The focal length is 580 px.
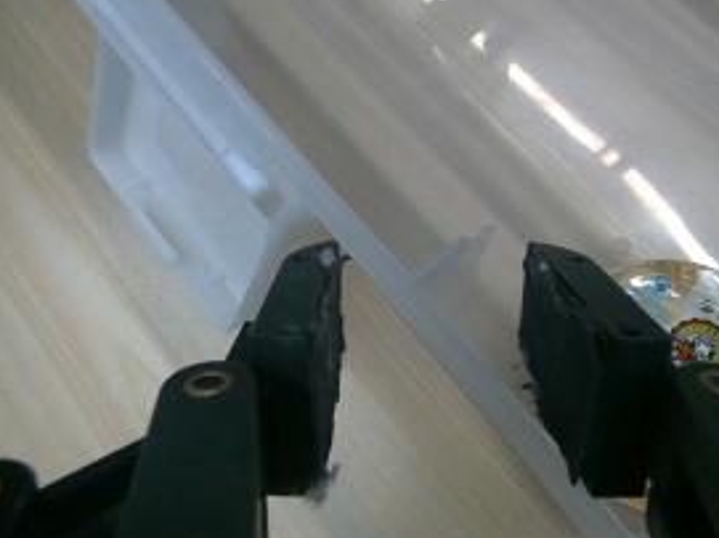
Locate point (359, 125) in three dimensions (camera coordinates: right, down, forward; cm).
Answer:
(0.0, -5.2, 20.7)

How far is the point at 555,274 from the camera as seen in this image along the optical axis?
3.63 inches

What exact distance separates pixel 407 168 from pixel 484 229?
0.035 meters

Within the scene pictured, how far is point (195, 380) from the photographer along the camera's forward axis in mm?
73

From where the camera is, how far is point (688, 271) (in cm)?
15.7

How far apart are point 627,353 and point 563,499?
118mm

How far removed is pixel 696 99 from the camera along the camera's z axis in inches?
7.71

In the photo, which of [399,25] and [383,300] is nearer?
[383,300]

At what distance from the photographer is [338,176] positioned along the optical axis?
0.671 ft

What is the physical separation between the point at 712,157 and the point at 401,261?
0.112 metres

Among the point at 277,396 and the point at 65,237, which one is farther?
the point at 65,237

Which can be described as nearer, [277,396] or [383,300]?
[277,396]

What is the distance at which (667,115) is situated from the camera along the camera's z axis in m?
0.196

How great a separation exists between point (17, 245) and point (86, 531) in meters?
0.181

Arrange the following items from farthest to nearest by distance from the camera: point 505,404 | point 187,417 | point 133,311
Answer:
point 133,311
point 505,404
point 187,417

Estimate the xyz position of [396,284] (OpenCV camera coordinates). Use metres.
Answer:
(0.013, 0.005, 0.194)

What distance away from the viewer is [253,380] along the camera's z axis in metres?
0.073

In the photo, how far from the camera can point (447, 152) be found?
0.202 metres

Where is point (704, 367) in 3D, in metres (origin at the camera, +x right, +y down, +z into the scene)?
(0.044, 0.013, 0.072)

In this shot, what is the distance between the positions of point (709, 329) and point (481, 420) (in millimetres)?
71

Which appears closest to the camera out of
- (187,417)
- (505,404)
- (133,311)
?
(187,417)

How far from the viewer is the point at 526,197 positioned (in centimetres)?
19.5

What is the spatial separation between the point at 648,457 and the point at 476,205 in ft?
0.425
